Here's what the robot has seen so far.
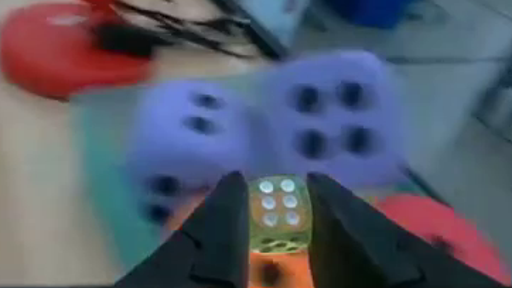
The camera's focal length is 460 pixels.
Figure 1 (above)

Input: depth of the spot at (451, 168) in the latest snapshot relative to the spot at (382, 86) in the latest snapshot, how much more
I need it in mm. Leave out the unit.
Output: 1761
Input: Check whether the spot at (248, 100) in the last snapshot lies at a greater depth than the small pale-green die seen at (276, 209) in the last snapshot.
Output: yes
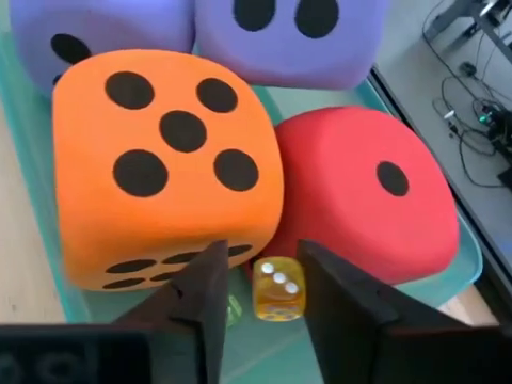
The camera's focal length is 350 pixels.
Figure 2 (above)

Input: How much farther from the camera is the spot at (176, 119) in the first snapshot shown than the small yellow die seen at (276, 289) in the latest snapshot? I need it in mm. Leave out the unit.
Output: 154
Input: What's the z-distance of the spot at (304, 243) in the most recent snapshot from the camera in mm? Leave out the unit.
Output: 102
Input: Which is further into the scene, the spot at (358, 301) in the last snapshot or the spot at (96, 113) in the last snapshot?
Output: spot at (96, 113) in the last snapshot
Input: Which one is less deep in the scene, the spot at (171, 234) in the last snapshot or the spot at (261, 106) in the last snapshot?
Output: spot at (171, 234) in the last snapshot
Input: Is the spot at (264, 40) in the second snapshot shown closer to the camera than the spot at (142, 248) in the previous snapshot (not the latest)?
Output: yes
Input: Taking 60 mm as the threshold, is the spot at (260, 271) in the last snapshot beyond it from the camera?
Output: yes
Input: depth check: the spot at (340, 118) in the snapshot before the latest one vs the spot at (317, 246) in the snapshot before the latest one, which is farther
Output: spot at (340, 118) in the snapshot before the latest one
